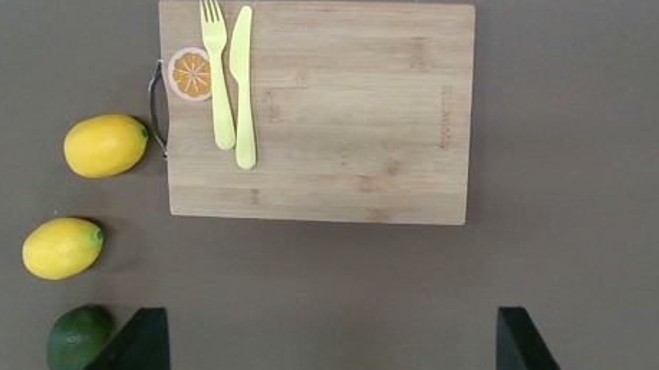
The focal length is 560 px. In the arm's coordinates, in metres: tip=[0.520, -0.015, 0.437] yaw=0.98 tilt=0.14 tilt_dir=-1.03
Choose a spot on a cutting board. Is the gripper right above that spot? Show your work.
Cutting board: at (362, 85)
Where the gripper would land: (383, 80)
Error right in the picture ≈ -0.022 m
Error up in the picture ≈ -0.005 m
Picture right, in the arm's axes = (cos(yaw), sin(yaw)) = (cos(0.98), sin(0.98)) = (0.557, 0.830)
Picture up, in the arm's axes = (-sin(yaw), cos(yaw)) = (-0.830, 0.557)
Move = error right * picture right + error up * picture up = -0.022 * (0.557, 0.830) + (-0.005) * (-0.830, 0.557) = (-0.008, -0.021) m
Target = tip + move = (0.520, -0.015) + (-0.008, -0.021) = (0.512, -0.036) m
Distance to move = sqrt((-0.008)^2 + (-0.021)^2) = 0.022 m
Lined up (within 0.02 m)? 0.022 >= 0.02, so no
